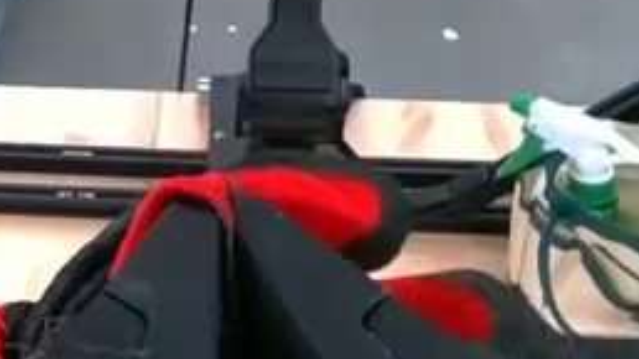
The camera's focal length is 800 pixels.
Query: Along the viewing direction, how far away is the point at 563,18, in m? Round it. Number only.
Result: 2.72
Query: For this image, is the camera closer to the point at 137,58 or not, when compared with the point at 1,107? Yes or no?
Result: No
Query: what is distance between the point at 382,355 and the point at 632,172
(in m) Round it. Number only.
Result: 0.58
Query: Given 2 m, is the point at 513,117 nearer the camera than that? Yes or no?
Result: Yes
